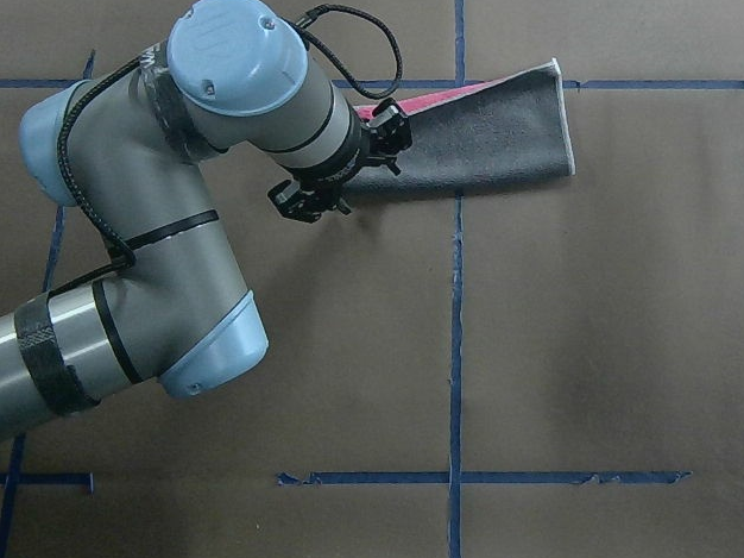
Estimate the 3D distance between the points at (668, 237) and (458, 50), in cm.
30.1
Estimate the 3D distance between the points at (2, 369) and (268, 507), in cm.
31.4
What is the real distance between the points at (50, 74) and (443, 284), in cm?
48.4
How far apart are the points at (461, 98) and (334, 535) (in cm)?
43.9
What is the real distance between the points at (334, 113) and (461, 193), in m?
0.257
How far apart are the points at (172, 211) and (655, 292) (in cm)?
47.4
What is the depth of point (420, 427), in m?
0.769
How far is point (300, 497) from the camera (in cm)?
74.9
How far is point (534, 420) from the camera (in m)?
0.775
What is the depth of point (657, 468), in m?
0.759
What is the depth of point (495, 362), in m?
0.791
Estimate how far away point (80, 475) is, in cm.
75.5
